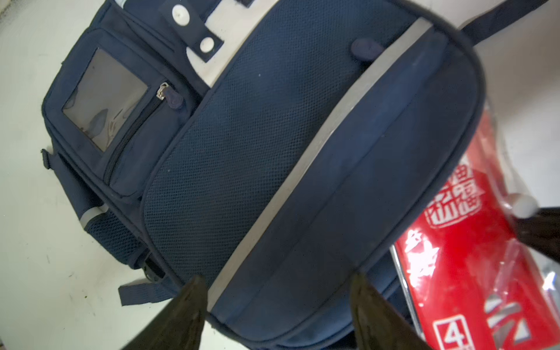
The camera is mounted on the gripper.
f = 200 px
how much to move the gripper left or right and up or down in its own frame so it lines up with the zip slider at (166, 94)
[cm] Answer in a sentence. The in-plane displacement from the gripper axis to the zip slider at (166, 94) amounts to 10.0 cm to the left and 7.0 cm up.
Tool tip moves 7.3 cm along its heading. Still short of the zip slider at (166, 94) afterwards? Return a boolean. true
